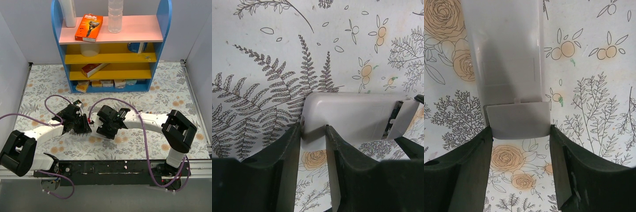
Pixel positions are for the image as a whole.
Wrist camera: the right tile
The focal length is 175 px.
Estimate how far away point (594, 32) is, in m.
0.135
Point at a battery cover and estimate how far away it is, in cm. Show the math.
Location: (516, 119)
Edge pixels: (489, 122), (549, 119)
Size in pixels = sqrt((549 - 489)^2 + (122 - 119)^2) = 60 px
Actual size: about 4.9 cm
Distance = focal length * actual size / size in pixels = 175 * 4.9 / 60 = 14.3 cm
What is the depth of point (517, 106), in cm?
13.5
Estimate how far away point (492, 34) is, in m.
0.116
